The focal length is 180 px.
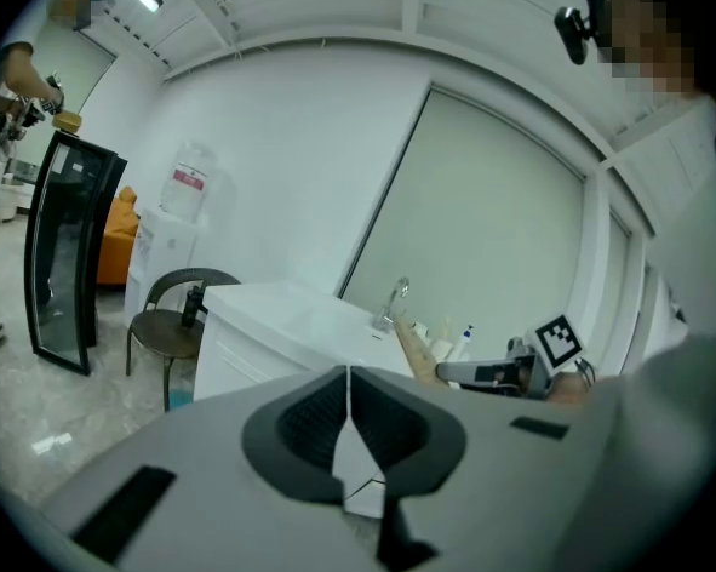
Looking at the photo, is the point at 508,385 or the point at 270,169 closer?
the point at 508,385

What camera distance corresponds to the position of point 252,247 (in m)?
0.90

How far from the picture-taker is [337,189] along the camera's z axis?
2.768ft

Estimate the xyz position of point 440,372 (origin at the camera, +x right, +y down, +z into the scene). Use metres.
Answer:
(0.112, 0.118, 0.226)

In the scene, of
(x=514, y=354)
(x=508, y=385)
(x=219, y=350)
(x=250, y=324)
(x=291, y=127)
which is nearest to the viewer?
(x=508, y=385)

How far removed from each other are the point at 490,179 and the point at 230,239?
164.6 centimetres

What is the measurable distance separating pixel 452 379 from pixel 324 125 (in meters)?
1.26

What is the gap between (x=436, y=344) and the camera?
2.527 ft

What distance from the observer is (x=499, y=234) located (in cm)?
93.9

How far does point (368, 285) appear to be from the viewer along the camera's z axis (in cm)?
100.7

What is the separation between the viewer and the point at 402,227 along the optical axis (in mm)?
981

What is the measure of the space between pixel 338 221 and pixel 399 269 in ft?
1.37

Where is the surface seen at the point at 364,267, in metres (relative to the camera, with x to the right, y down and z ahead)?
(0.034, -0.104, 1.006)

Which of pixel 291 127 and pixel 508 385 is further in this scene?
pixel 291 127

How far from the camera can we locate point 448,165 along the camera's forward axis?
943 mm

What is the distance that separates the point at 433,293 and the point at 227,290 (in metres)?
0.95

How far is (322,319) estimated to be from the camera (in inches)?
27.72

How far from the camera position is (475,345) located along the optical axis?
97.6cm

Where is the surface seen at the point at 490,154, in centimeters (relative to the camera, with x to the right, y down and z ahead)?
(90.4, -87.5, 91.3)

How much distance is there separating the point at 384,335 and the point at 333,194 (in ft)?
2.35

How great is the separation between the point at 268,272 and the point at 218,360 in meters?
0.56

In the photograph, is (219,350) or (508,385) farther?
(219,350)

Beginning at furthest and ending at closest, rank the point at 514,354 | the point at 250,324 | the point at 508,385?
the point at 250,324 → the point at 514,354 → the point at 508,385
